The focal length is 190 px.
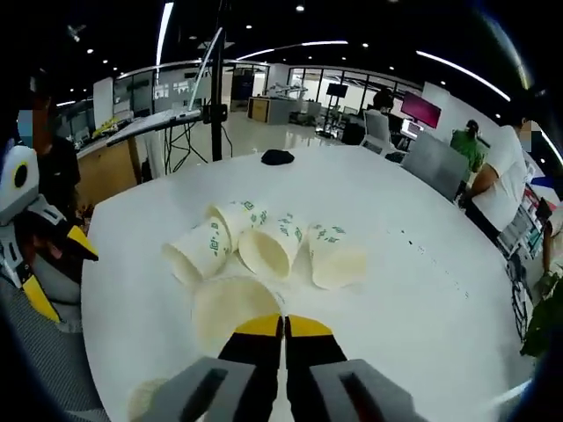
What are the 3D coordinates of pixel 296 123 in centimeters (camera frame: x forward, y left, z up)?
(436.1, -37.4, 267.0)

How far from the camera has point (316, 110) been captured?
4.200 m

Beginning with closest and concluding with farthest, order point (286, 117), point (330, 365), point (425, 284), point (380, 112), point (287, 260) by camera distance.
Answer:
point (330, 365)
point (287, 260)
point (425, 284)
point (380, 112)
point (286, 117)

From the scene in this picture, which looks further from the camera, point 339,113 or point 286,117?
point 286,117

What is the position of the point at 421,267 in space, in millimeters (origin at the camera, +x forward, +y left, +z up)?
(280, -272, -85)

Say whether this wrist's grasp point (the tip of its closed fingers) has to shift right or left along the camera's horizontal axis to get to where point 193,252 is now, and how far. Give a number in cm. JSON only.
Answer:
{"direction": "left", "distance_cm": 10.3}

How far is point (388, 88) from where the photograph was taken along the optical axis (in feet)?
9.404

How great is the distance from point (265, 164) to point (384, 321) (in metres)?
0.473

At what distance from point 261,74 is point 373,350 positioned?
6.510 metres

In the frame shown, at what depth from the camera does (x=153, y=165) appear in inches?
55.30

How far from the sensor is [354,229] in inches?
13.45

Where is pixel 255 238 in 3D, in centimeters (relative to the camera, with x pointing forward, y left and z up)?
(21.7, 3.2, -1.7)

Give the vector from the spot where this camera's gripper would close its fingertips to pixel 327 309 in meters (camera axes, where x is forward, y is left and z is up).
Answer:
(0.086, -0.046, -0.053)

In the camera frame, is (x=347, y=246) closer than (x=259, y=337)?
No

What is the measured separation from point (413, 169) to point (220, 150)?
4.302 feet

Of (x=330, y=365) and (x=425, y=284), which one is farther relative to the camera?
(x=425, y=284)

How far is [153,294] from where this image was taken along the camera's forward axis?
19.0 centimetres

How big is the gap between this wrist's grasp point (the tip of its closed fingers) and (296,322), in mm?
30

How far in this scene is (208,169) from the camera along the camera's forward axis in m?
0.459

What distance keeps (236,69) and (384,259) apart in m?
6.495

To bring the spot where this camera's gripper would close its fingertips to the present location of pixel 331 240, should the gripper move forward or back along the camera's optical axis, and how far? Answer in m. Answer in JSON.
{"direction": "forward", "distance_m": 0.096}

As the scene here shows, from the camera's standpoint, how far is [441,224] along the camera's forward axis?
0.417m

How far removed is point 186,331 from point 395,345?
0.859 ft

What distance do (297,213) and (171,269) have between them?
24.6 centimetres

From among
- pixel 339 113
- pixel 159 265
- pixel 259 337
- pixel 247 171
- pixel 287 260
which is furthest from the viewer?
pixel 339 113

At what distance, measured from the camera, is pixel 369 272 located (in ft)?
0.867

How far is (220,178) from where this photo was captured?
426mm
